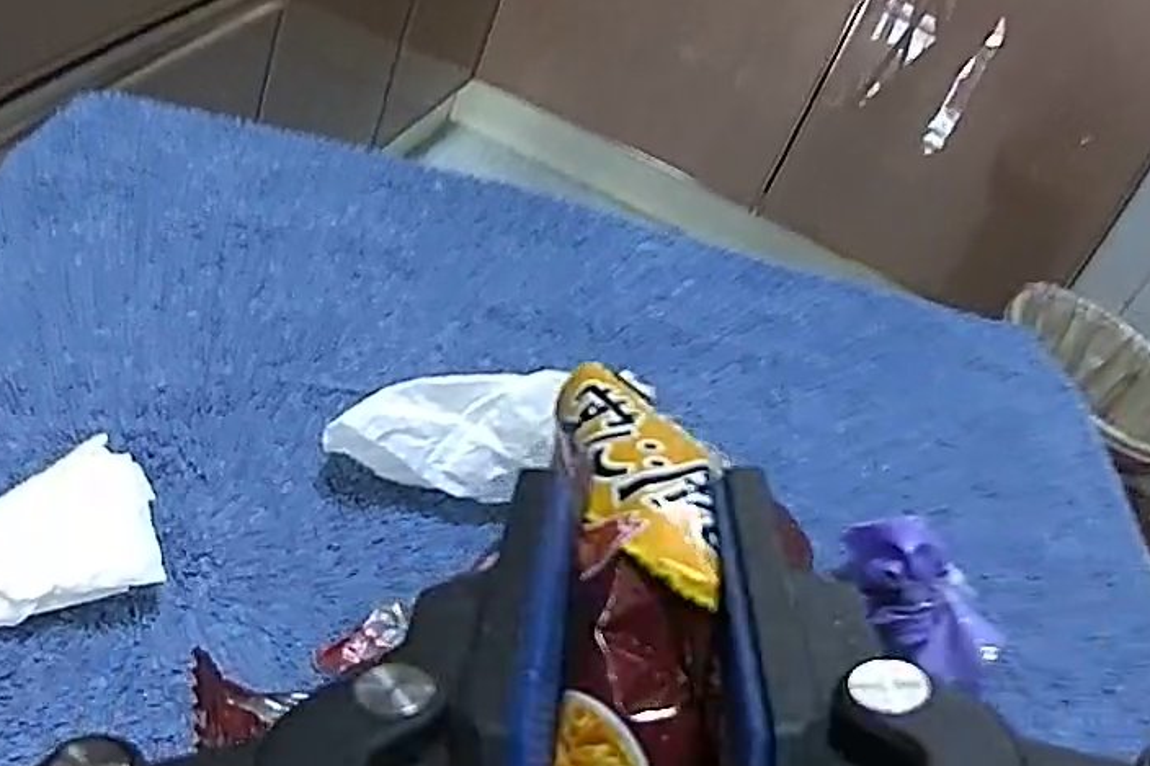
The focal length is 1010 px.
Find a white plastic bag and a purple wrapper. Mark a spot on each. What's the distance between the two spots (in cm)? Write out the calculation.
White plastic bag: pixel (461, 435), depth: about 33.7 cm
Purple wrapper: pixel (897, 561), depth: about 35.0 cm
Difference in the image plane: about 16.5 cm
Depth difference = 35.0 - 33.7 = 1.3 cm
Distance = sqrt(difference in the image plane^2 + depth difference^2) = sqrt(16.5^2 + 1.3^2) = 16.6 cm
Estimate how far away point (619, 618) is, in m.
0.10
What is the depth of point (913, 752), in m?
0.07
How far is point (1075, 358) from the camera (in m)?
1.14
